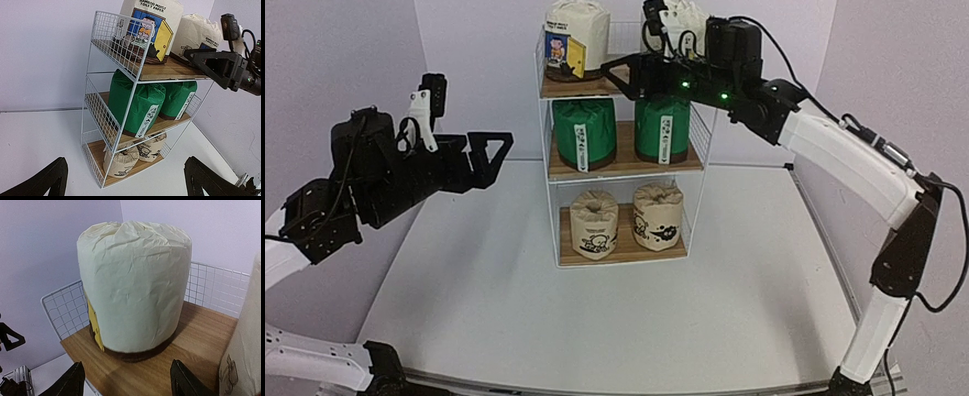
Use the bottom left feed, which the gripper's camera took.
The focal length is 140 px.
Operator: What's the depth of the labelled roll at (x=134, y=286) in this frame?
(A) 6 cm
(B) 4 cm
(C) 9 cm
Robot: (C)
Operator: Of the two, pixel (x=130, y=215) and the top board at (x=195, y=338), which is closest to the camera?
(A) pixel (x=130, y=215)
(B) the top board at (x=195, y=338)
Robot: (B)
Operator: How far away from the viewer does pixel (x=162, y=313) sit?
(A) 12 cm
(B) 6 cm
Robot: (A)
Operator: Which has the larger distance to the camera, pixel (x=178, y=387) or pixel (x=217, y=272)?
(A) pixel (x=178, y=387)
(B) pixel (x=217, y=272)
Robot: (B)
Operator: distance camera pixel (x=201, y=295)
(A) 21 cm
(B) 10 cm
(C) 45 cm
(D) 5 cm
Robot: (C)
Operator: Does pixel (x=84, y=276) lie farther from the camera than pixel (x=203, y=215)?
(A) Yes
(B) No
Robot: (B)
